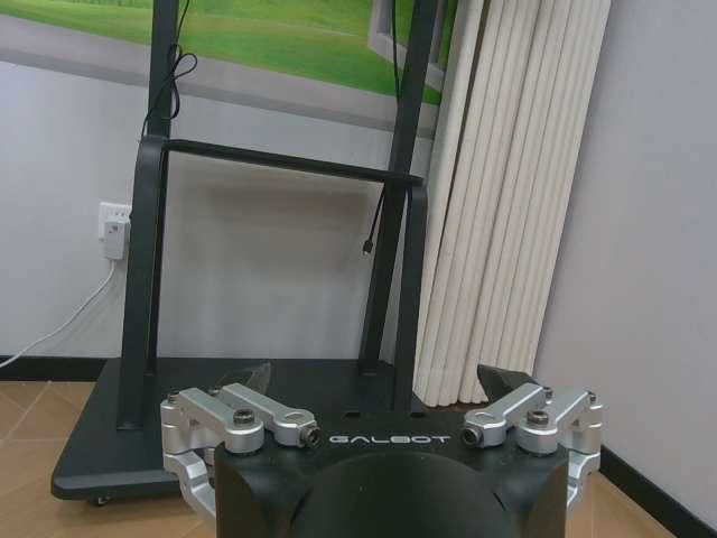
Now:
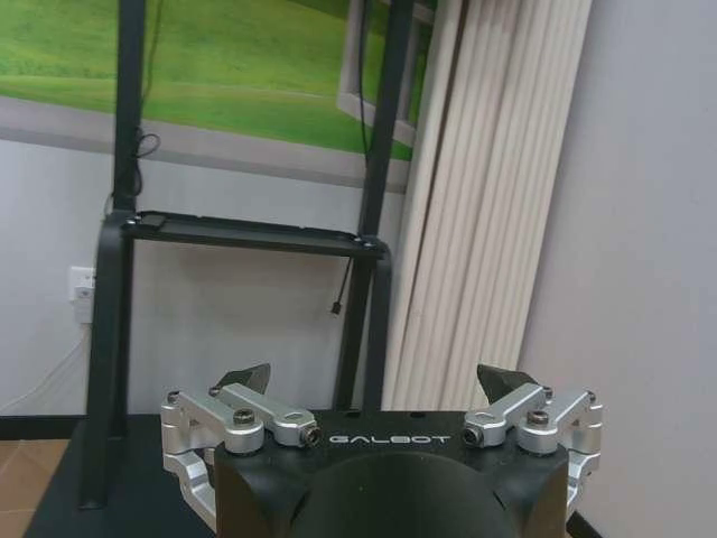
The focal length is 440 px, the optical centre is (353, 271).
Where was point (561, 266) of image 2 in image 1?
[592, 209]
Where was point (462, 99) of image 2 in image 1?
[495, 34]
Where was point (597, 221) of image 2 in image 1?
[631, 158]
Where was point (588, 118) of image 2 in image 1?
[620, 57]
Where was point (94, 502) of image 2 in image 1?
[132, 423]
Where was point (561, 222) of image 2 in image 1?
[591, 165]
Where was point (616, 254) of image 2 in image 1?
[652, 188]
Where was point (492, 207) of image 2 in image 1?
[523, 148]
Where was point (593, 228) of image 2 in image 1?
[626, 165]
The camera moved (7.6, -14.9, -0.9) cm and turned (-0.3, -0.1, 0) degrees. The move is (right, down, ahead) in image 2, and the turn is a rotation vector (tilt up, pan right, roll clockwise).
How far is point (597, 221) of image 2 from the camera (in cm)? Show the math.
Match in image 1: (631, 158)
Lens distortion: small
Corrected for the turn = (631, 158) rotated by (0.3, 0.1, 0) degrees = (632, 155)
Parallax in y = 155 - 221 = -66 px
Pixels from centre = 155 - 271 = -116 px
Depth = (focal length * move down - pixels from centre * move ahead) / parallax = (440 * (-14.9) - (-116) * (-0.9)) / (-66) = (-6556 - 104.4) / (-66) = -6660.4 / (-66) = 100.9 cm
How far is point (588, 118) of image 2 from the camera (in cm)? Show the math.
Match in image 1: (620, 57)
Lens distortion: small
Corrected for the turn = (620, 57) rotated by (0.3, 0.1, 0) degrees = (622, 54)
Parallax in y = 54 - 118 = -64 px
Pixels from centre = 54 - 271 = -217 px
Depth = (focal length * move down - pixels from centre * move ahead) / parallax = (440 * (-14.9) - (-217) * (-0.9)) / (-64) = (-6556 - 195.3) / (-64) = -6751.3 / (-64) = 105.5 cm
